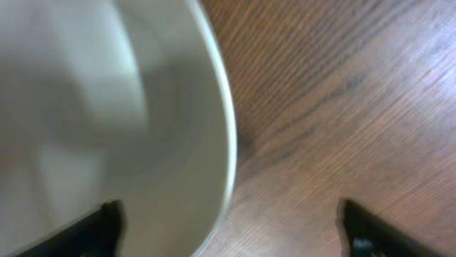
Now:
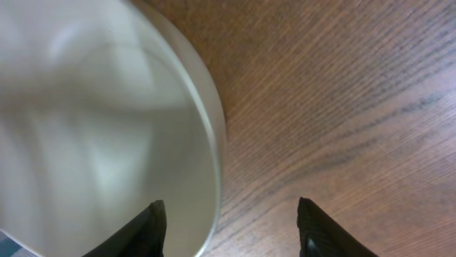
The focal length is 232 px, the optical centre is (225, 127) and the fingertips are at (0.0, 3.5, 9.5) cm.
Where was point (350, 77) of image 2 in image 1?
[275, 68]
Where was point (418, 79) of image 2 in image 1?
[339, 62]
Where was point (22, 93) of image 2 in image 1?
out of view
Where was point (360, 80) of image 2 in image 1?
[285, 69]
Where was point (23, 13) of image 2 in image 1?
out of view
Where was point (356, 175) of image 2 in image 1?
[304, 166]
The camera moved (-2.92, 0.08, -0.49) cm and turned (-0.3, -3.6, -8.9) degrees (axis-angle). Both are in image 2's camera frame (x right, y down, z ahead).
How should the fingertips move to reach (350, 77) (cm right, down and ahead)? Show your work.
In image 1: (275, 68)
Lens distortion: small
Without the rotation = (275, 68) rotated by (0.3, 3.6, 8.9) degrees = (299, 75)
Shift in x = 299 - 350 = -51 px
Pixels from centre = 299 - 225 = 74 px
Depth = (focal length * move right - pixels from centre * move ahead) / shift = (232 * (-2.92) - 74 * (-0.49)) / (-51) = (-677.44 - (-36.26)) / (-51) = -641.18 / (-51) = 12.6 cm
Right of the camera = (x - centre x) * depth / focal length = (350 - 225) * 12.6 / 232 = 6.8 cm
Down from the camera = (y - centre y) * depth / focal length = (77 - 127) * 12.6 / 232 = -2.7 cm
From the fingertips = (right, down, depth) - fingertips = (6.8, -2.7, 12.6) - (0.0, 3.5, 9.5) = (6.8, -6.2, 3.1) cm
Between the fingers? no
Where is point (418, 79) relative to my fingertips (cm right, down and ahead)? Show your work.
In image 1: (339, 62)
Lens distortion: small
Without the rotation = (339, 62) rotated by (0.3, 3.6, 8.9) degrees = (367, 79)
Shift in x = 367 - 418 = -51 px
Pixels from centre = 367 - 225 = 142 px
Depth = (focal length * move right - pixels from centre * move ahead) / shift = (232 * (-2.92) - 142 * (-0.49)) / (-51) = (-677.44 - (-69.58)) / (-51) = -607.86 / (-51) = 11.9 cm
Right of the camera = (x - centre x) * depth / focal length = (418 - 225) * 11.9 / 232 = 9.9 cm
Down from the camera = (y - centre y) * depth / focal length = (79 - 127) * 11.9 / 232 = -2.5 cm
From the fingertips = (right, down, depth) - fingertips = (9.9, -2.5, 11.9) - (0.0, 3.5, 9.5) = (9.9, -6.0, 2.4) cm
Between the fingers? no
